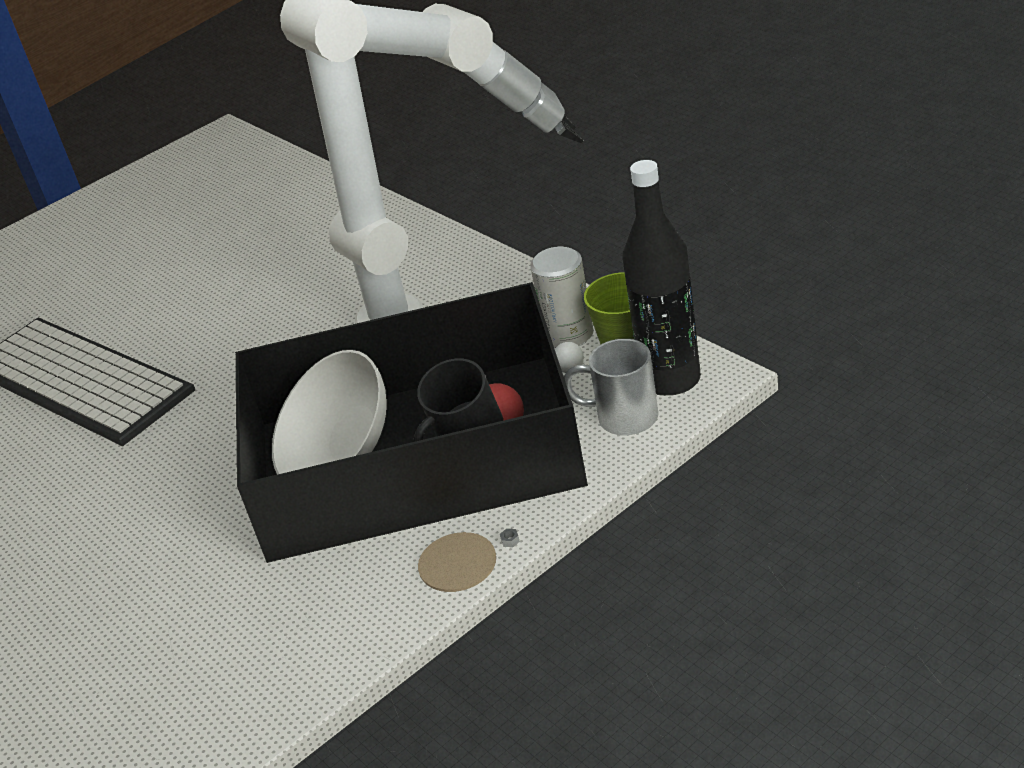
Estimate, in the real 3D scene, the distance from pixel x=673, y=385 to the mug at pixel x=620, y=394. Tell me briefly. The real-world distance between pixel x=673, y=385 and the mug at pixel x=620, y=394 is approximately 0.10 m.
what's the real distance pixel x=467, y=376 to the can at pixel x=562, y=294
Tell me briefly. The vector from pixel x=467, y=376 to the can at pixel x=562, y=294 has a length of 0.21 m.
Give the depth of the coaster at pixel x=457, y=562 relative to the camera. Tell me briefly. From the viewpoint of this photo, the coaster at pixel x=457, y=562 is 1.57 m away.
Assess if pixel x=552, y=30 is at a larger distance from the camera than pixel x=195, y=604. yes
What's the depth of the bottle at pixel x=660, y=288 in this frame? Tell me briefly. The range from the camera to the bottle at pixel x=660, y=288 is 1.64 m.
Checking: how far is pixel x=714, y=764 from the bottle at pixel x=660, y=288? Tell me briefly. Taking depth into account, pixel x=714, y=764 and the bottle at pixel x=660, y=288 are 0.96 m apart.
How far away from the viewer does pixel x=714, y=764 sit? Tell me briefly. From where the picture was taken, pixel x=714, y=764 is about 2.26 m away.
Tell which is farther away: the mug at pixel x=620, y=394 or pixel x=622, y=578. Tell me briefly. Of the mug at pixel x=620, y=394 and pixel x=622, y=578, the one sitting further away is pixel x=622, y=578.
